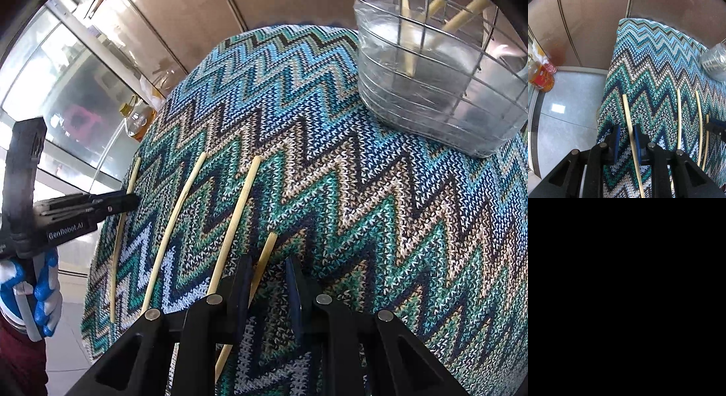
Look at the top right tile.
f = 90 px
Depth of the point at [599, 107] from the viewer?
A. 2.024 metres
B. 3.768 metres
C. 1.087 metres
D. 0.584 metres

D. 0.584 metres

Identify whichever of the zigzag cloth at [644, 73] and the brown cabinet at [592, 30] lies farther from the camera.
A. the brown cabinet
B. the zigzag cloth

A. the brown cabinet

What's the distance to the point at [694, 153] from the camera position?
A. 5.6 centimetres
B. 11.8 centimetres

B. 11.8 centimetres

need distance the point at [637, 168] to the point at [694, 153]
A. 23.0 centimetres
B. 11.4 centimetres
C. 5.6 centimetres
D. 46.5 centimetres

B. 11.4 centimetres

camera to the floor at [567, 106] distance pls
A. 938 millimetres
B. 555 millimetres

B. 555 millimetres

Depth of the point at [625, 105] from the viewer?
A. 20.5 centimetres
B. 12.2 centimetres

B. 12.2 centimetres

